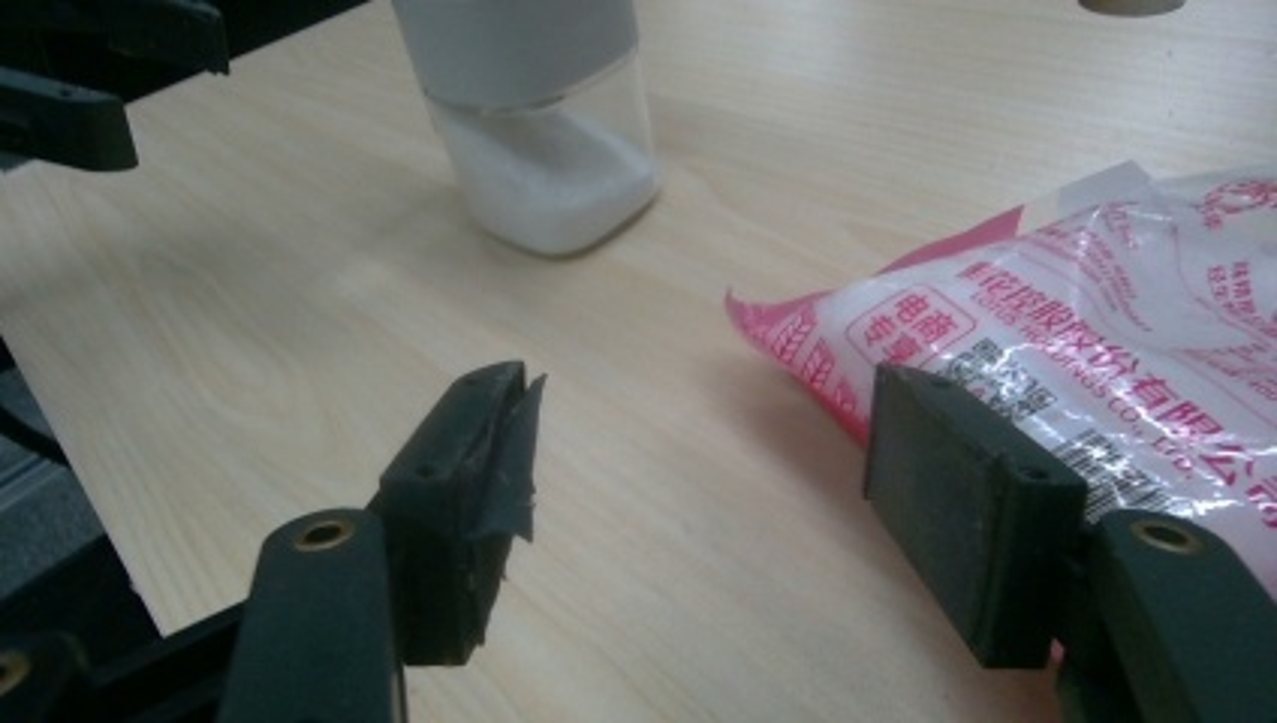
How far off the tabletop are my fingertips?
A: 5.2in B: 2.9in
B
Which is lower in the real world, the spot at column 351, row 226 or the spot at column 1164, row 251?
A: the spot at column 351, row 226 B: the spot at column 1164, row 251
A
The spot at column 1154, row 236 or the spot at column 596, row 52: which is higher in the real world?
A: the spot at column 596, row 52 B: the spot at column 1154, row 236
A
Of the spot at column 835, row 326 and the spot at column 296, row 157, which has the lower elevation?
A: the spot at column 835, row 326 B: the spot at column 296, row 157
B
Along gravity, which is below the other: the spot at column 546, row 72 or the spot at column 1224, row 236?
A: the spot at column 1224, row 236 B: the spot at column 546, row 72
A
